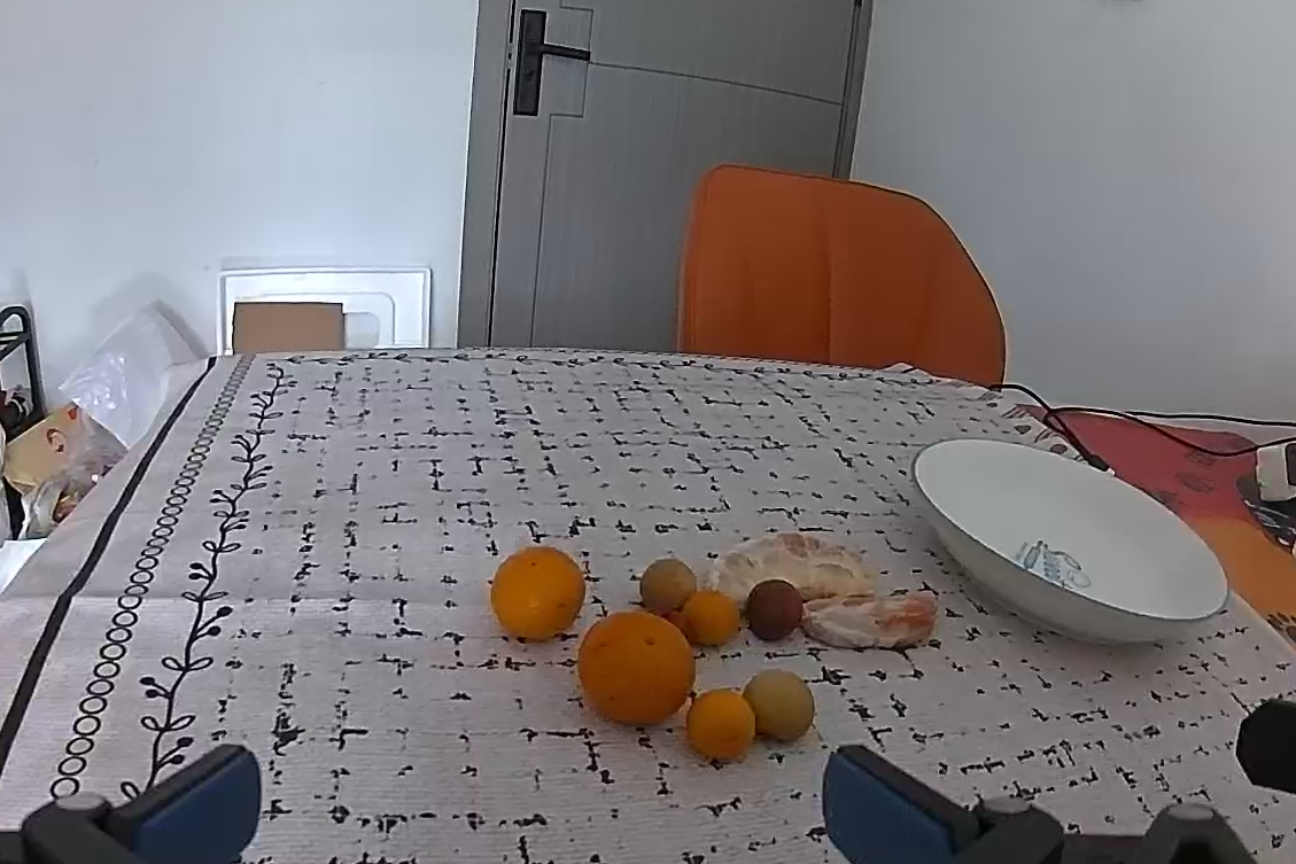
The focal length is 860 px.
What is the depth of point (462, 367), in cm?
62.8
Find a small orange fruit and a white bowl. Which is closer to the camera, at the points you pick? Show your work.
Small orange fruit: at (538, 588), depth ≈ 33.8 cm
White bowl: at (1055, 536), depth ≈ 46.4 cm
Depths: 33.8 < 46.4
Answer: small orange fruit
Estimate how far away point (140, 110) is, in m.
1.493
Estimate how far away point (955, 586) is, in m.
0.412
